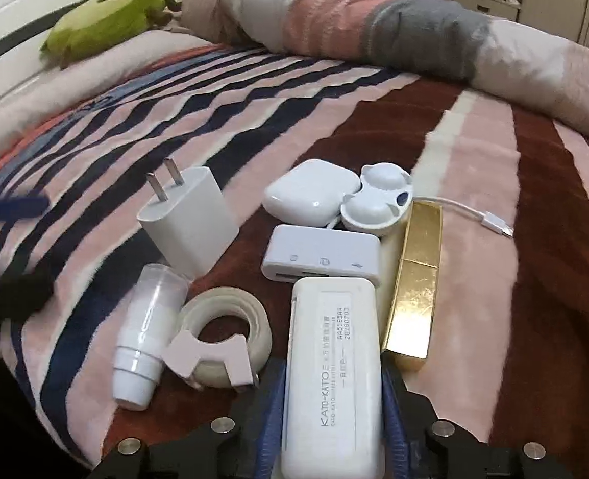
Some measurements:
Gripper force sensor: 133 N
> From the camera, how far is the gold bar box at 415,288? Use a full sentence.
From the viewpoint of this photo, the gold bar box at 415,288 is 12.5 centimeters away.
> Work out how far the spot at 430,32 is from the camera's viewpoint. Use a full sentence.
Relative to the camera, the spot at 430,32 sits at a depth of 38.1 centimeters.
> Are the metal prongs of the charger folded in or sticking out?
Sticking out
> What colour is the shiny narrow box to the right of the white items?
Gold
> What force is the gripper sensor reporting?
The gripper force sensor reports 133 N.
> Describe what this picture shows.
A group of small, mostly white items, including a charger, a roll of tape and a little bottle, lies with a shiny gold box on striped fabric, with dark gripper fingers at the lower edge.
